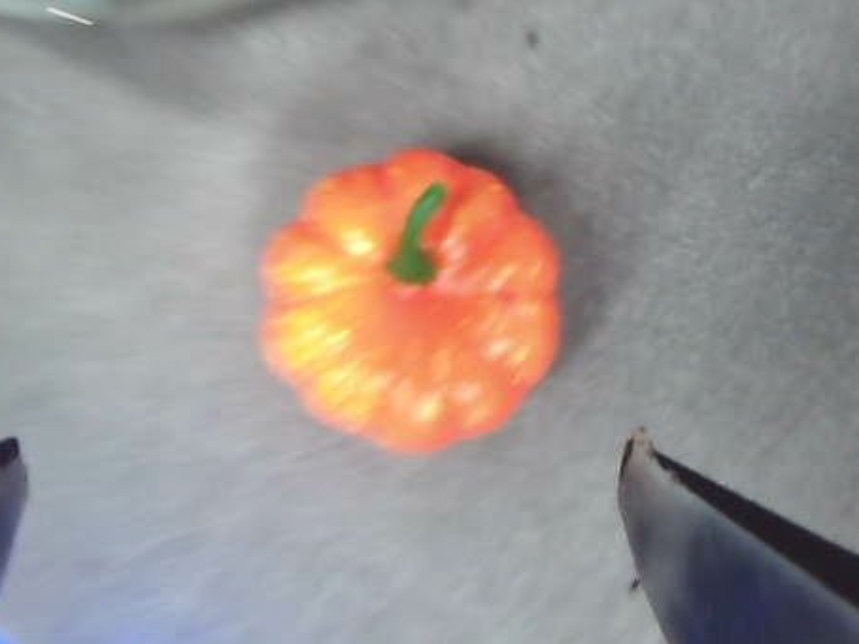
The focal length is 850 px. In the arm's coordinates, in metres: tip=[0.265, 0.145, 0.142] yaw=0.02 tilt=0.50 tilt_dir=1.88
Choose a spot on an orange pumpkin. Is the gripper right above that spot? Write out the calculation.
Orange pumpkin: pixel (410, 327)
Spot straight below the gripper: (376, 432)
Offset right in the picture ~ 0.010 m
Offset up in the picture ~ 0.027 m
Picture right, in the arm's axes = (cos(yaw), sin(yaw)) = (cos(0.02), sin(0.02)) = (1.000, 0.020)
Picture up, in the arm's axes = (-sin(yaw), cos(yaw)) = (-0.020, 1.000)
Move = offset right * picture right + offset up * picture up = 0.010 * (1.000, 0.020) + 0.027 * (-0.020, 1.000) = (0.009, 0.027) m
Goal = tip + move = (0.265, 0.145) + (0.009, 0.027) = (0.274, 0.172) m
Length of the move = sqrt(0.009**2 + 0.027**2) = 0.028 m
Lined up (within 0.02 m)? 0.028 >= 0.02, so no
